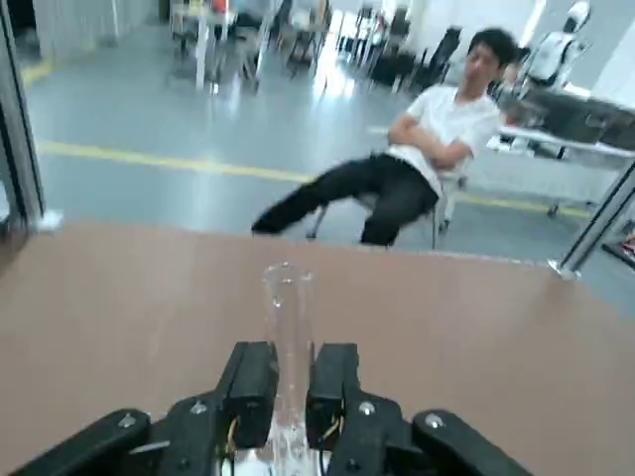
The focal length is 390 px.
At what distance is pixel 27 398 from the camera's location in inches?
16.38

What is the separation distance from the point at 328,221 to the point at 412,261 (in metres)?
1.65

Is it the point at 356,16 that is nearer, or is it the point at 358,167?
the point at 358,167

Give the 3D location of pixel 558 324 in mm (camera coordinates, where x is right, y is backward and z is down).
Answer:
(459, -735, 160)

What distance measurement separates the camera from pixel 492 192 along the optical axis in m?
3.44

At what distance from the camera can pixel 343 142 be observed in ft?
12.58

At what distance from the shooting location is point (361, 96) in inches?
219.58

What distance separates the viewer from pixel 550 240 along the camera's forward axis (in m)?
2.89

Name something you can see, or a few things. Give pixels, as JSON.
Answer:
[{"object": "test tube", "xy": [289, 327]}]

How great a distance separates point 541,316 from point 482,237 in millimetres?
2082

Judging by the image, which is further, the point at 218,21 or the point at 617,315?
the point at 218,21

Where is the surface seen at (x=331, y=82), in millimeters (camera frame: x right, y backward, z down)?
(175, -5872, -2447)

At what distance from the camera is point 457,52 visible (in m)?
5.81

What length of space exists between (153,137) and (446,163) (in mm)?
2308

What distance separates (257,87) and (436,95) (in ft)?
11.34

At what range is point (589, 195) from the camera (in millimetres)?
2717

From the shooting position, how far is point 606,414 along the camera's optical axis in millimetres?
575
